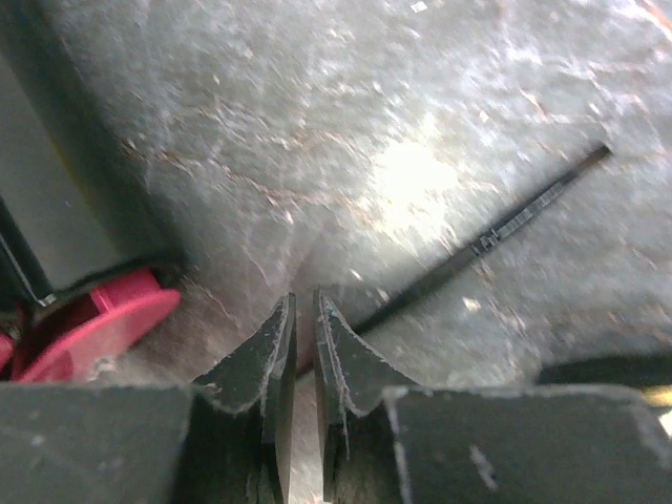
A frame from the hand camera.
Who's closer to the camera, the point at x=348, y=107 or the point at x=608, y=213? Answer in a sentence.
=> That's the point at x=608, y=213.
How much distance separates the camera from the point at x=195, y=422 (mm)? Tell me briefly.
=> Roughly 38 mm.
What distance is there between the point at x=592, y=177 and the point at x=608, y=213 (mm)? Tell me briefly.
=> Best guess: 9 mm.
Please report the distance between the lens and the point at x=421, y=101. [mm] Answer in a sentence.
=> It's about 126 mm away.
From where this photo was taken, how far away is the point at x=602, y=163 (mm)? Tell me briefly.
=> About 110 mm.
Camera-to-point at x=592, y=177 range (mm)? Answer in a sentence.
=> It's 112 mm away.
